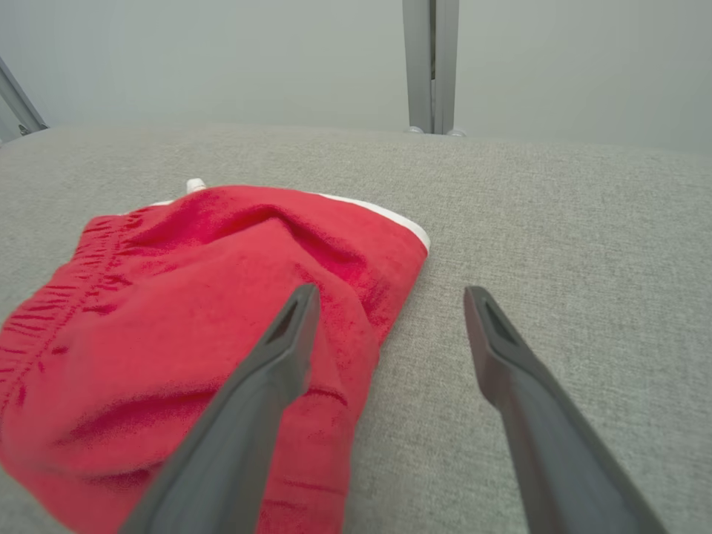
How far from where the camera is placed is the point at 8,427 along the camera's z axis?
0.326 feet

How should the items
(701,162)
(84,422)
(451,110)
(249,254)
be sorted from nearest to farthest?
(84,422), (249,254), (701,162), (451,110)

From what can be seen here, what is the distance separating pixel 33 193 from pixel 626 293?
437mm

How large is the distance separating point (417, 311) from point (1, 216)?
346 millimetres

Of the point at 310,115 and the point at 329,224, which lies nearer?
the point at 329,224

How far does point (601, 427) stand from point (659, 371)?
3.7 cm

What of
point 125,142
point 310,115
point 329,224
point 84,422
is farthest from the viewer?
point 310,115

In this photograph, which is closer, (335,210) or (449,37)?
(335,210)

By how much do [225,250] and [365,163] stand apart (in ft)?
0.568

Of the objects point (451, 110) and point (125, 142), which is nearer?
point (125, 142)

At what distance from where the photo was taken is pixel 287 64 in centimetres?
61.2

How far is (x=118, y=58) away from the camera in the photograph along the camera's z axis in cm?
72.8

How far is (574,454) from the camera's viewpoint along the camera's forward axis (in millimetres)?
61

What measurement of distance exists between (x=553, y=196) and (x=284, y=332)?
20.0 centimetres

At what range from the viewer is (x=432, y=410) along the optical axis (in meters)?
0.136

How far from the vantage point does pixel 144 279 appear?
0.128 m

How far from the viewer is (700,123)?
450mm

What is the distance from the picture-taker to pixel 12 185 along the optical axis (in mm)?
344

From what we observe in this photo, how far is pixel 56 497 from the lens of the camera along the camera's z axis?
10.9 cm

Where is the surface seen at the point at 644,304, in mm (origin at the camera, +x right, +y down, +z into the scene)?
(129, 17, 154)

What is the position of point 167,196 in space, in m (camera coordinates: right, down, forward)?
(-0.138, -0.052, 0.277)

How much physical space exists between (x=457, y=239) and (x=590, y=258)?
6.7 centimetres

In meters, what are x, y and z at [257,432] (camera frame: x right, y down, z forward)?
(-0.018, 0.030, 0.068)
